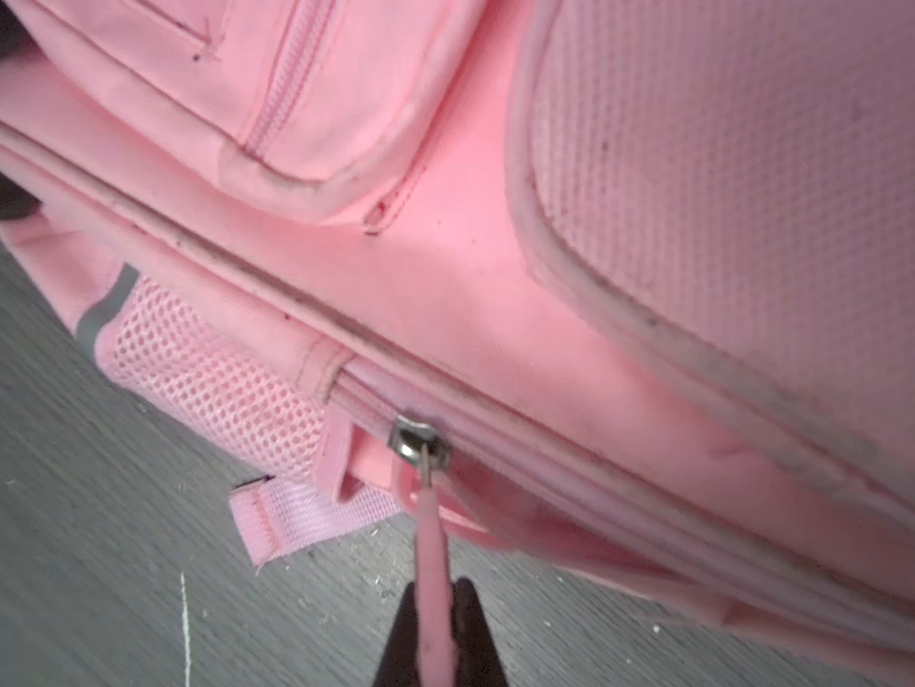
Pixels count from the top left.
Image up/down needed from the tool axis for the backpack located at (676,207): up
fingertips to the backpack along approach axis: 17 mm
the backpack lateral side vs the fingertips: right
